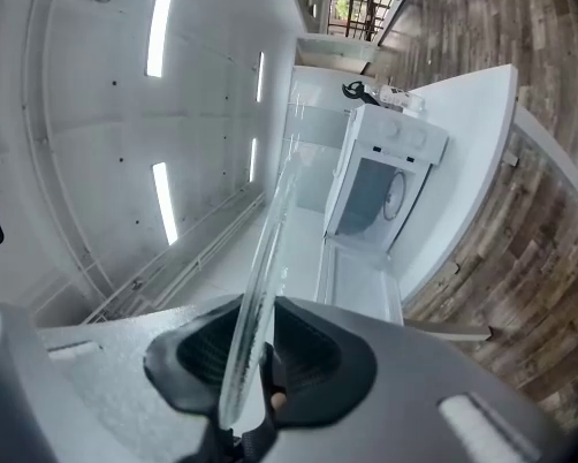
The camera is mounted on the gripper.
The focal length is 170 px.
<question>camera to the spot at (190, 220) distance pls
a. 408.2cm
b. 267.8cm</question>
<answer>b. 267.8cm</answer>
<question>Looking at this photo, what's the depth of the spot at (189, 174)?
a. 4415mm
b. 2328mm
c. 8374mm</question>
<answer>b. 2328mm</answer>
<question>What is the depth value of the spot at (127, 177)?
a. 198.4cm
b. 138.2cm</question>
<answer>b. 138.2cm</answer>
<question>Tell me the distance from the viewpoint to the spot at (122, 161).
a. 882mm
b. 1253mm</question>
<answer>b. 1253mm</answer>
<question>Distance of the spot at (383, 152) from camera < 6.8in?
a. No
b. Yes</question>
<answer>a. No</answer>
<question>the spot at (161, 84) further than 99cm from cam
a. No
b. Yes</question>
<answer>b. Yes</answer>
